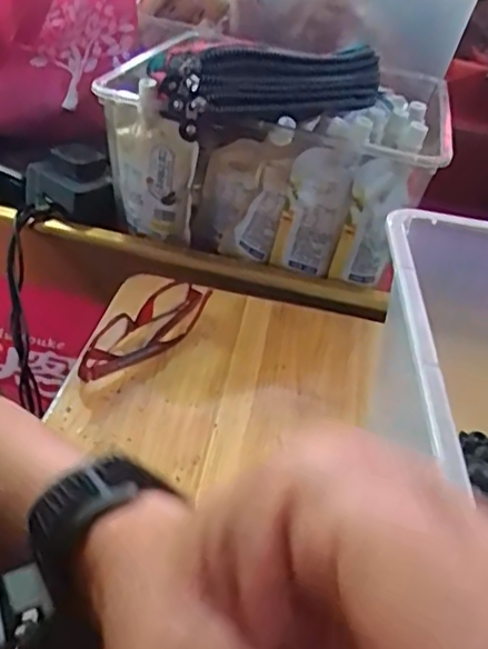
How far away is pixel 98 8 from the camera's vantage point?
696mm

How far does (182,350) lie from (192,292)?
0.056m

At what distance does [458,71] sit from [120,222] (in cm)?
47.6

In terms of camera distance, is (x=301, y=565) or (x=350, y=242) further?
(x=350, y=242)

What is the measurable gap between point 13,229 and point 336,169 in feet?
0.934

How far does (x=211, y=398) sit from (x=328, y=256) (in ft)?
0.647

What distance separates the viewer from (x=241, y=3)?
2.472ft

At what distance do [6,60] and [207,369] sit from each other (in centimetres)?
46.8

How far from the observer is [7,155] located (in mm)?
680

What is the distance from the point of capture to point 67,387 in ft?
1.368

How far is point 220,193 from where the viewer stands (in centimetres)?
59.6

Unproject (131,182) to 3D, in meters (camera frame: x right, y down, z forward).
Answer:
(-0.099, -0.124, 0.586)

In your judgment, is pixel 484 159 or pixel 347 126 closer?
pixel 347 126

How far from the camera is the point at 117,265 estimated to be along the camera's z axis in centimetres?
59.1

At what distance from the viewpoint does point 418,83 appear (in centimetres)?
72.7

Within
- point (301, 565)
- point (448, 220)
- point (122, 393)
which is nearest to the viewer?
point (301, 565)

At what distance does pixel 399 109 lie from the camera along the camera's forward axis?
0.588m

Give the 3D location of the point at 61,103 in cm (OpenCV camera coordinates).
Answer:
(-19.9, -24.1, 73.1)

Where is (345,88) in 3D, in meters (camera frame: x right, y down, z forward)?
(0.080, -0.188, 0.545)

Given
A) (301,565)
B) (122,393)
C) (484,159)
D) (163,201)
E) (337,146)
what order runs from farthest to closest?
(484,159), (163,201), (337,146), (122,393), (301,565)

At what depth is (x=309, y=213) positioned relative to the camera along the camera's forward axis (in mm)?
551

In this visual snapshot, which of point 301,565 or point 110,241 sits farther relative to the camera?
point 110,241

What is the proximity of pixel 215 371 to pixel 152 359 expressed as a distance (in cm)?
4.4
